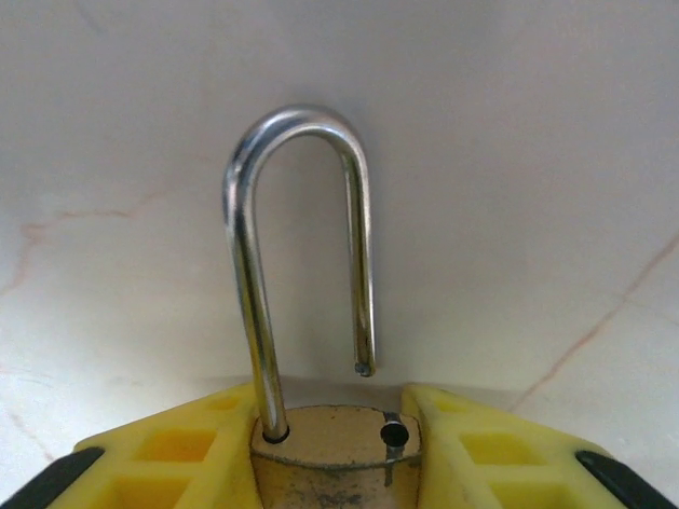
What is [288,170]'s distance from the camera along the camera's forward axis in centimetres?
6.6

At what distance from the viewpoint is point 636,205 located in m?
0.07

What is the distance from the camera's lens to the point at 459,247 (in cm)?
7.2

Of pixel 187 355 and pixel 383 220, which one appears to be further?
pixel 187 355

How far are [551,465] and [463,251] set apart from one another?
3.4 cm

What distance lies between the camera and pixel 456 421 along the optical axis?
7.4 centimetres

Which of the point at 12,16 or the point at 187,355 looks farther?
the point at 187,355

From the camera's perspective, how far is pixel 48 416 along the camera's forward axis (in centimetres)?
10.8

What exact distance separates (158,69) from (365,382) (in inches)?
2.75

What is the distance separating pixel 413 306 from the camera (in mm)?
79

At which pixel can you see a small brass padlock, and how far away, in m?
(337, 452), 0.071 m

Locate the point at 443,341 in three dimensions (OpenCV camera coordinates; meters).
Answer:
(0.020, 0.017, 0.083)

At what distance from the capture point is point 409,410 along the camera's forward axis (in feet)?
0.29

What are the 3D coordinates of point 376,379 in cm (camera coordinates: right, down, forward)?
(0.8, 2.6, 9.0)

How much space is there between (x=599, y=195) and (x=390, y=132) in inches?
1.34

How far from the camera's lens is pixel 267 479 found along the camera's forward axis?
7.1 centimetres

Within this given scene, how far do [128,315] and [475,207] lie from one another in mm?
71

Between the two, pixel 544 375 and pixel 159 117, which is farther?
pixel 544 375
